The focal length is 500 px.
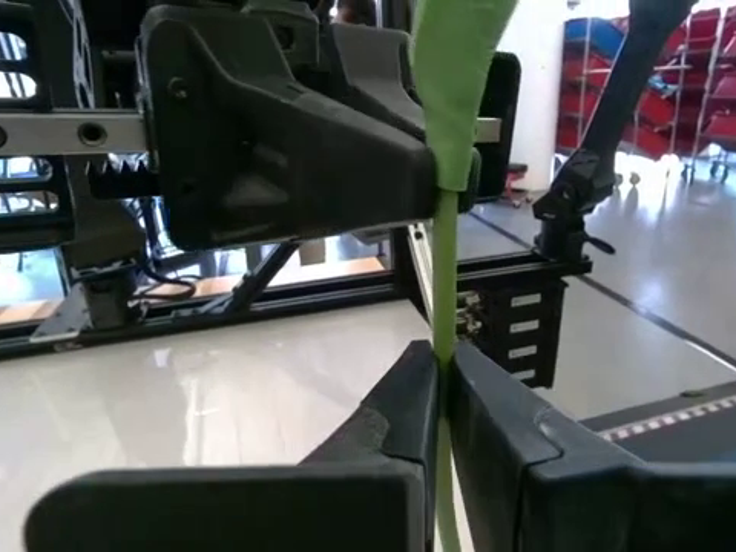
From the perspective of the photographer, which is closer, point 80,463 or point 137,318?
point 80,463

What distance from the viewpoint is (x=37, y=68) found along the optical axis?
0.435 feet

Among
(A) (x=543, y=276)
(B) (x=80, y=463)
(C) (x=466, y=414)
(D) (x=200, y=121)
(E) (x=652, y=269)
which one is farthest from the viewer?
(E) (x=652, y=269)

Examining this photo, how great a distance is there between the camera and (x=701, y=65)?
444.2 centimetres

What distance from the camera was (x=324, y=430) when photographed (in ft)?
1.400

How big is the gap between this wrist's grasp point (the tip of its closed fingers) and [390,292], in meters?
0.559

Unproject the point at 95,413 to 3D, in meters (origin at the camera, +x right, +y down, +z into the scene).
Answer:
(-0.252, 0.128, 0.471)

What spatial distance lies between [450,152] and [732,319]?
112.83 inches

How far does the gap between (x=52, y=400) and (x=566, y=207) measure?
25.70 inches

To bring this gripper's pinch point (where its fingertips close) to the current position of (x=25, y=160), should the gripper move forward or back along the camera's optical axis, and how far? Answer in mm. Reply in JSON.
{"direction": "forward", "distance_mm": 25}

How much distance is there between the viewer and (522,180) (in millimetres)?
4735

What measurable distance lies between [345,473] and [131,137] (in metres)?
0.122

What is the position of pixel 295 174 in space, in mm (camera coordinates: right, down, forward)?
(-18, -25, 125)

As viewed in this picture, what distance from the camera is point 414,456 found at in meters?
0.060

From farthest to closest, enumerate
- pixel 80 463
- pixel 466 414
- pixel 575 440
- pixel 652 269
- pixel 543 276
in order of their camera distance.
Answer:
pixel 652 269 > pixel 543 276 > pixel 80 463 > pixel 466 414 > pixel 575 440

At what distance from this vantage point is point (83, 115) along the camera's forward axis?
0.126 metres

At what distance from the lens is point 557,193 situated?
69.1 cm

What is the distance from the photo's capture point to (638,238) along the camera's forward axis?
3.561m

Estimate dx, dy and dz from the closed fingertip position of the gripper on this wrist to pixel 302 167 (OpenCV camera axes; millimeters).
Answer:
(-32, -46, 14)

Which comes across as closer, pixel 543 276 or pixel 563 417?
pixel 563 417

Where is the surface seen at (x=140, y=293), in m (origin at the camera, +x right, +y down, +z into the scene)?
(-0.282, 0.022, 0.632)

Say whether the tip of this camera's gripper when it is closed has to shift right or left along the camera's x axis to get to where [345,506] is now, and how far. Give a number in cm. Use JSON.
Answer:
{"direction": "left", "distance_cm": 1.8}

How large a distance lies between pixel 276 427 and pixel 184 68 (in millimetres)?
363

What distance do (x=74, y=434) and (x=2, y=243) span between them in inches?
14.82

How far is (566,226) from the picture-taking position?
2.281 feet

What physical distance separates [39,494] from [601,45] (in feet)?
16.590

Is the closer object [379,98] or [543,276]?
[379,98]
